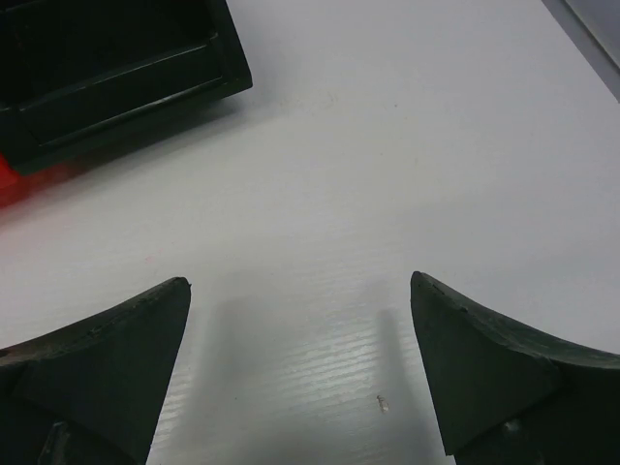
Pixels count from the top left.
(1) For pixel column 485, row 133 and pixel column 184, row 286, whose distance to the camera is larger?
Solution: Pixel column 485, row 133 sits farther back.
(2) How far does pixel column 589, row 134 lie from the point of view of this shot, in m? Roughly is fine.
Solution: Its depth is about 0.22 metres.
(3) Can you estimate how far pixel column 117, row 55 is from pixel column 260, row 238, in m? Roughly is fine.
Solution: Close to 0.16 metres.
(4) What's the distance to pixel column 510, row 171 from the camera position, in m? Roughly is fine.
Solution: Roughly 0.21 metres from the viewpoint.
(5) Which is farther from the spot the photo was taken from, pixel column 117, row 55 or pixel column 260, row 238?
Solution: Pixel column 117, row 55, by depth.
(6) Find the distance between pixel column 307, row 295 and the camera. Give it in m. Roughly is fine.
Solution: Roughly 0.18 metres from the viewpoint.
